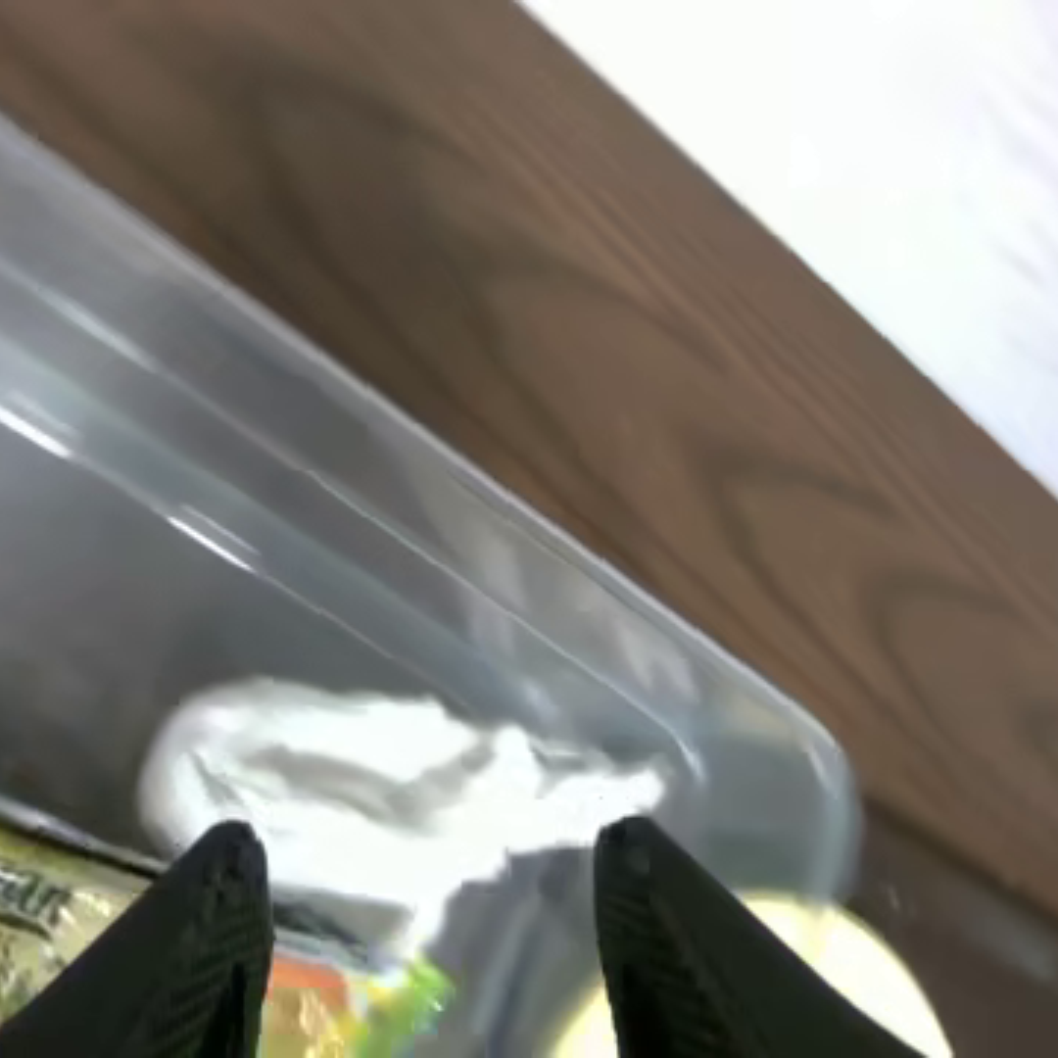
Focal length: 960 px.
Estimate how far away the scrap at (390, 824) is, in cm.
22.2
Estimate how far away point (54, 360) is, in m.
0.23
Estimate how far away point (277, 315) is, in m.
0.26
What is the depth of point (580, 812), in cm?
23.1
